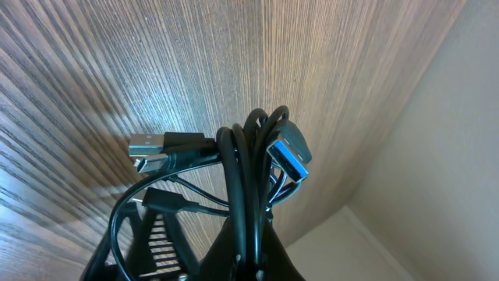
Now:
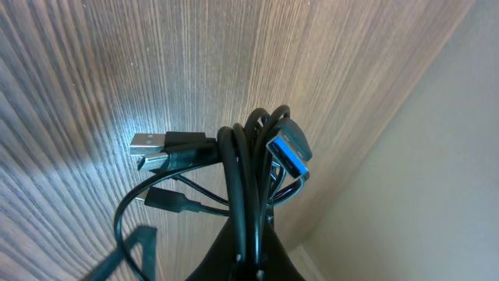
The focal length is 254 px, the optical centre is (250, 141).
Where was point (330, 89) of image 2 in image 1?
[356, 31]
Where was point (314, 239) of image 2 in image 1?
[359, 197]
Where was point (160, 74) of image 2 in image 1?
[165, 45]
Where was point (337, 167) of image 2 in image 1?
[375, 120]
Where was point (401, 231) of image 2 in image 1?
[455, 178]
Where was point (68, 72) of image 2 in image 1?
[73, 57]
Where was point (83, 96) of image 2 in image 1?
[95, 81]
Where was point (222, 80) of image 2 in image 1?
[232, 40]
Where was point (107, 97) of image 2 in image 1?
[118, 78]
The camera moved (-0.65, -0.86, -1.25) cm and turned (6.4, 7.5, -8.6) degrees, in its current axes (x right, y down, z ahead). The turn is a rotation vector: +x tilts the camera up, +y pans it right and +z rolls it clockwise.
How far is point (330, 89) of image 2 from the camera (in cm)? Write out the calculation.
Same point in image 1: (356, 31)
Lens distortion: small
Corrected for the turn = (356, 31) rotated by (-6.4, -7.5, 8.6) degrees = (328, 80)
Parallax in y = 80 - 89 = -9 px, too small to triangulate
Estimated depth ≈ 33.0 cm
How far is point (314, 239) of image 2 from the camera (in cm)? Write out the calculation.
Same point in image 1: (359, 197)
Lens distortion: small
Corrected for the turn = (359, 197) rotated by (-6.4, -7.5, 8.6) degrees = (313, 238)
Parallax in x = 313 - 314 = -1 px, too small to triangulate
Estimated depth ≈ 91.4 cm
